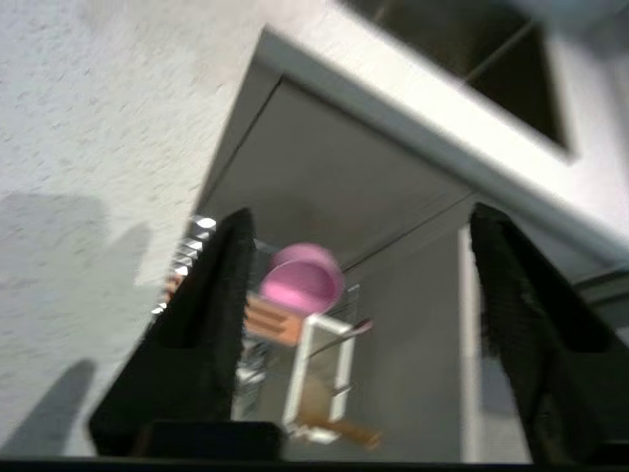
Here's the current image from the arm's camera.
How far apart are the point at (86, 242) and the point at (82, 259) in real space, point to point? The distance is about 1.2 cm.
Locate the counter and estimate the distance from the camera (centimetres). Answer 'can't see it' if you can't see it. (33, 132), 27.5 cm
